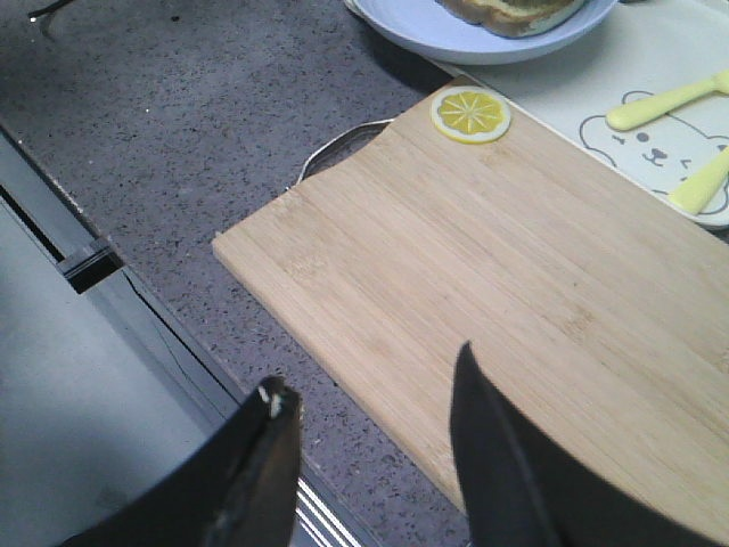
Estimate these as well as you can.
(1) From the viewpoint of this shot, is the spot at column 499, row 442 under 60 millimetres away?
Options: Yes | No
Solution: No
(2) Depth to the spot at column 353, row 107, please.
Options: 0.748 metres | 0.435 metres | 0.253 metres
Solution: 0.435 metres
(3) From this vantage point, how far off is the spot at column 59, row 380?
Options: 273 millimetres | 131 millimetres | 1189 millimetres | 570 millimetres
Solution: 1189 millimetres
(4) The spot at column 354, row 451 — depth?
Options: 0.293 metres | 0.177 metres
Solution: 0.293 metres
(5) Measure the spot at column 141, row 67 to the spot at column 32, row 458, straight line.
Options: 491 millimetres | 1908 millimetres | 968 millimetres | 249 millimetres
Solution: 968 millimetres
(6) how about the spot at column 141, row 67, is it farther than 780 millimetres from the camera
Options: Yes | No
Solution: No
